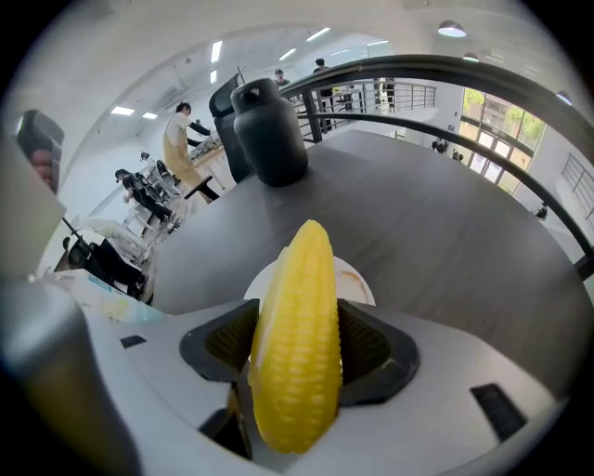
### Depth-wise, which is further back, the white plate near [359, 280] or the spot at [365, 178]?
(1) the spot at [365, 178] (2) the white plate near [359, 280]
1

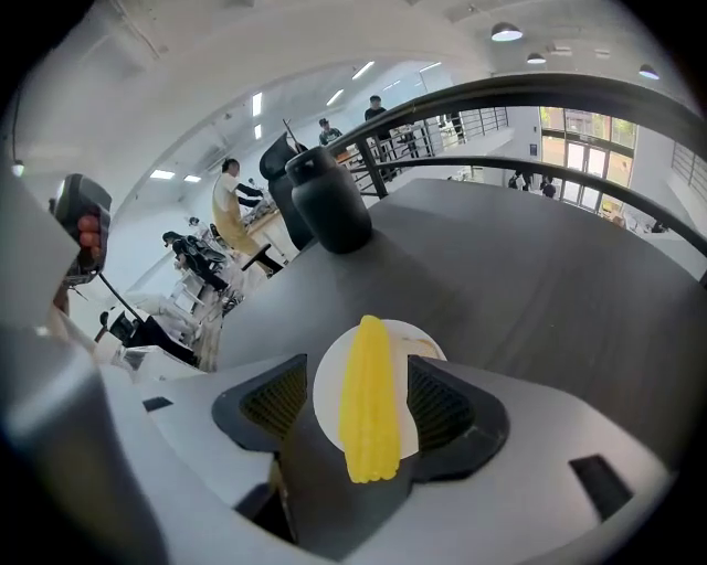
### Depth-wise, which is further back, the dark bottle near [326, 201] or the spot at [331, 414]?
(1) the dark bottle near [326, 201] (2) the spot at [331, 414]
1

